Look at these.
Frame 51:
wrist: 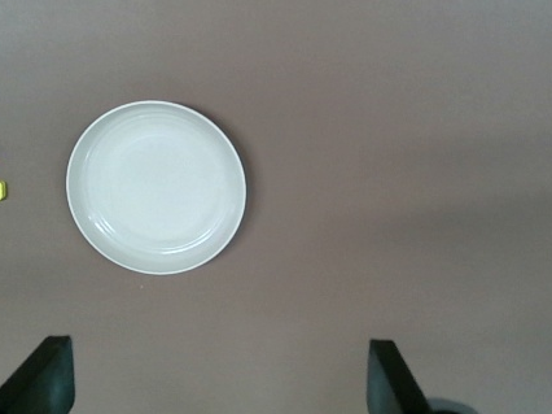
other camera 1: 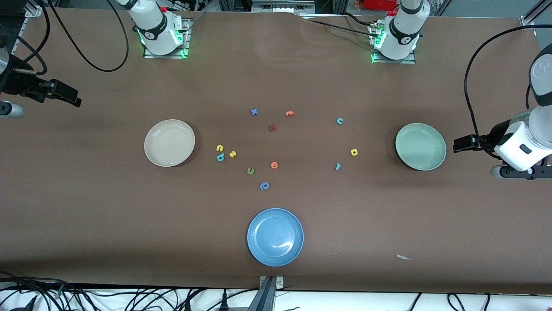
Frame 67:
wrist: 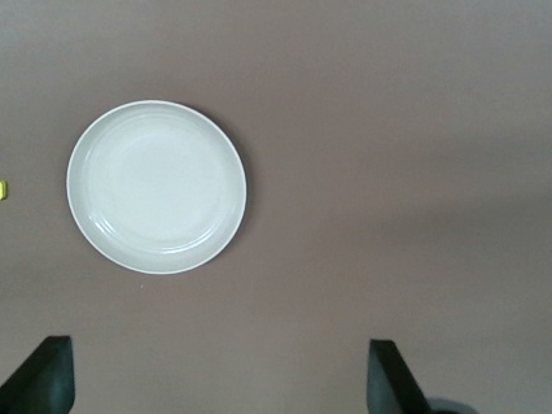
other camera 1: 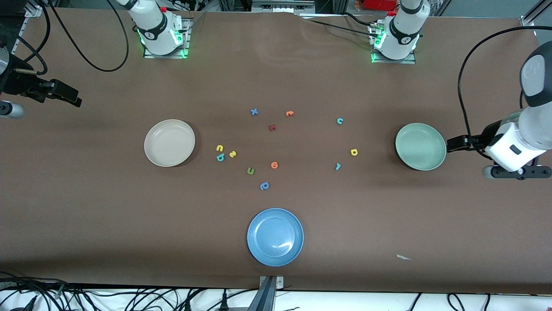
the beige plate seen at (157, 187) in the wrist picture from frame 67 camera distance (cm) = 57
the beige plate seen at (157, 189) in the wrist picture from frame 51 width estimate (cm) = 20
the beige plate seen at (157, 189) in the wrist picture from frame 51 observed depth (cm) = 57
